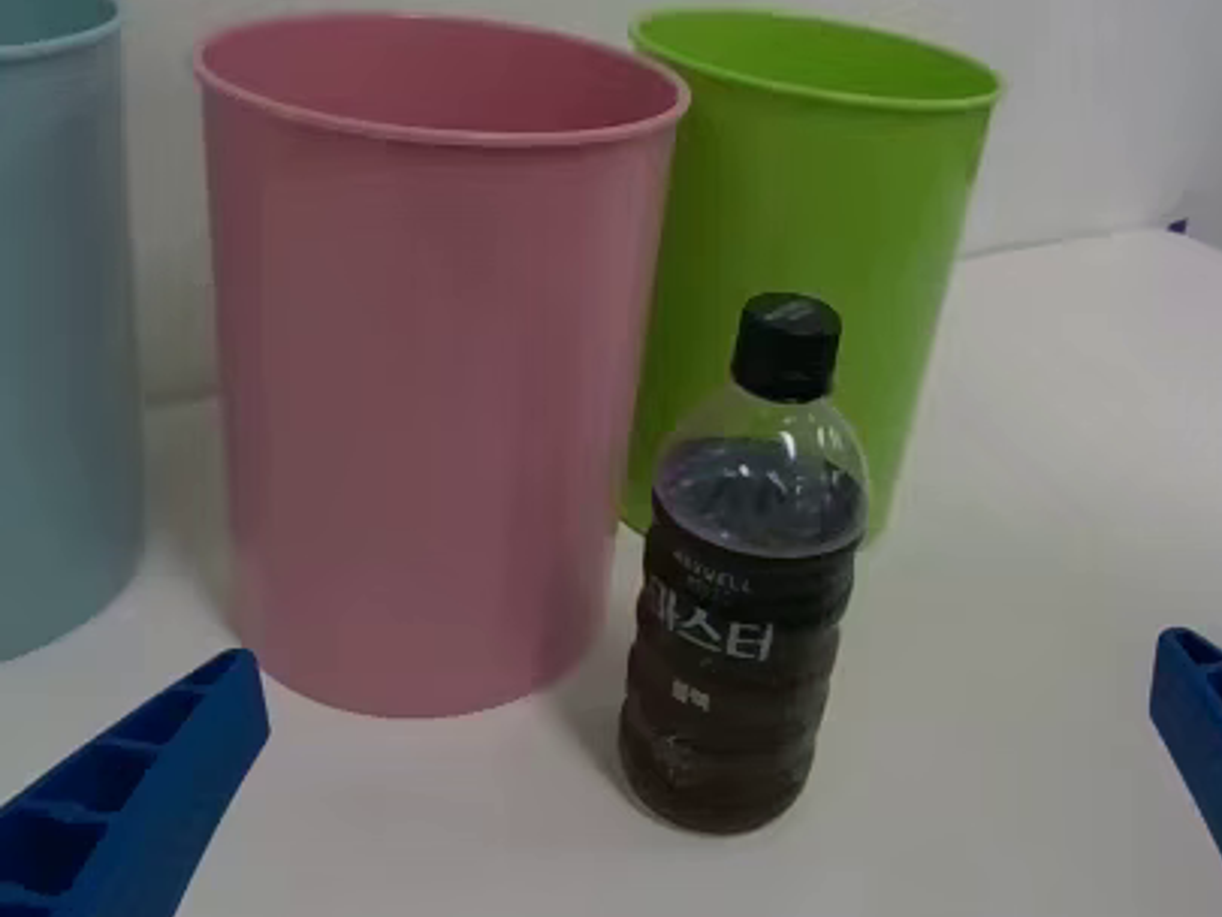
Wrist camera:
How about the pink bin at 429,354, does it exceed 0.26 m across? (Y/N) N
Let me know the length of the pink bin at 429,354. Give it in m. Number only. 0.268
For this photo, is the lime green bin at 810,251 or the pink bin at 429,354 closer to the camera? pink bin
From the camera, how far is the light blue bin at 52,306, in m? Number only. 0.390
